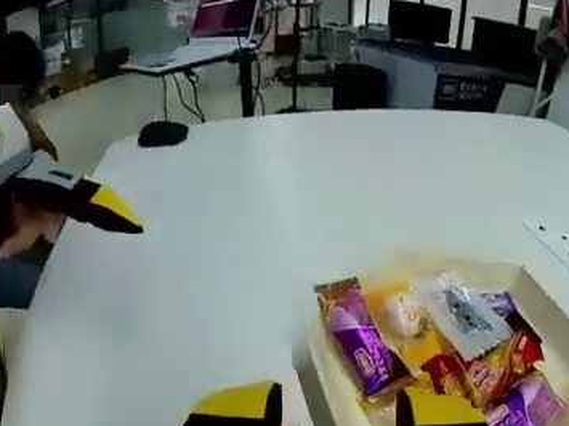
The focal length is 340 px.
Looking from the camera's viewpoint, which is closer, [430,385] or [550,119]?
[430,385]

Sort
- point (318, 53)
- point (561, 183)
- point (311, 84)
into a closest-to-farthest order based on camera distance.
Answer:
point (561, 183) → point (311, 84) → point (318, 53)

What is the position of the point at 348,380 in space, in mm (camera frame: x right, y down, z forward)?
(38, 104, 189)

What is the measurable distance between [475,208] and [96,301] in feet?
1.412

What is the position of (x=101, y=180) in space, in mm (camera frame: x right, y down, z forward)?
(-290, -55, 478)

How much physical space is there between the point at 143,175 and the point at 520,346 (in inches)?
19.69

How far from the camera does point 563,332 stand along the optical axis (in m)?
0.179

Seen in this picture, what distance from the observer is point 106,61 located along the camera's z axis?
15.113 ft

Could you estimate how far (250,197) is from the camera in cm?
40.5

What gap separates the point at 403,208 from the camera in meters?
0.374

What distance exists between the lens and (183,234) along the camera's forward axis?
0.349 m

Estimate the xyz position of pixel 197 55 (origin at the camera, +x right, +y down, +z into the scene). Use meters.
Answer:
(-0.214, -0.373, 0.723)

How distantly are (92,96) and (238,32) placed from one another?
488.4cm

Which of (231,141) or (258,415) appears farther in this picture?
(231,141)

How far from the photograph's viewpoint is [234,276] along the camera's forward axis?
0.966 feet

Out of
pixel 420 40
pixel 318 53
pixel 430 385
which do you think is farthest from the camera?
pixel 318 53

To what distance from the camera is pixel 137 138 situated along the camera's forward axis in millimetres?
628

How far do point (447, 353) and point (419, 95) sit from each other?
7.308ft

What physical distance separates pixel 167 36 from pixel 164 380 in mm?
5536

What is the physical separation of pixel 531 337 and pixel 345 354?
131 mm

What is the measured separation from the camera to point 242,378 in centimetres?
20.9

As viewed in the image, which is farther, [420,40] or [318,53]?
[318,53]

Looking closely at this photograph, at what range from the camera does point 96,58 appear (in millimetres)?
4552
